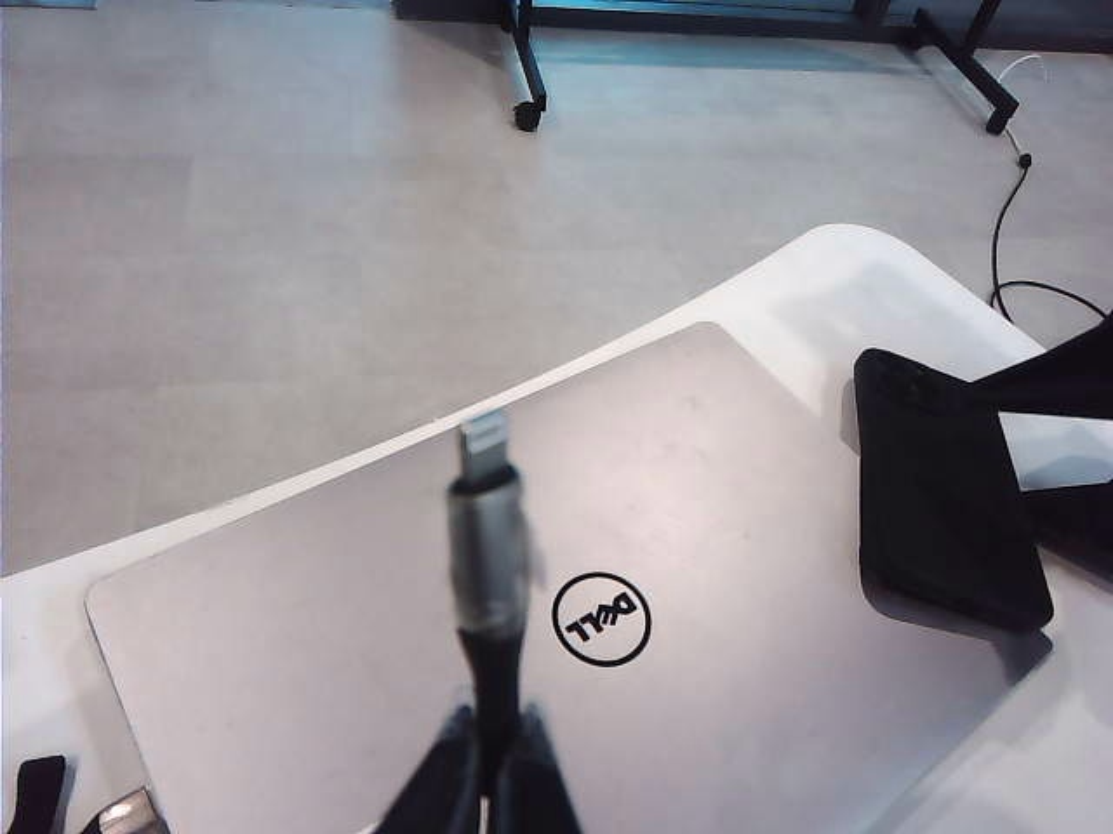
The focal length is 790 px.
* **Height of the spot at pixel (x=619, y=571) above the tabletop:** 2 cm
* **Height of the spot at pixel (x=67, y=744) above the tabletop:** 0 cm
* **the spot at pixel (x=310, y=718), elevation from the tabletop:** 2 cm
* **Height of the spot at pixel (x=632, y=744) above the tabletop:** 2 cm
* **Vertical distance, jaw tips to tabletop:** 21 cm
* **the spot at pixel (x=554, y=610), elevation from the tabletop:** 2 cm
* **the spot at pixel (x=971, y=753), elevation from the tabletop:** 0 cm
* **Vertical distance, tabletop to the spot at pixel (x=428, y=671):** 2 cm
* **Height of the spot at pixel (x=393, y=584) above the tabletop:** 2 cm
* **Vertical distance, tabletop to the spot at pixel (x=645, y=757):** 2 cm
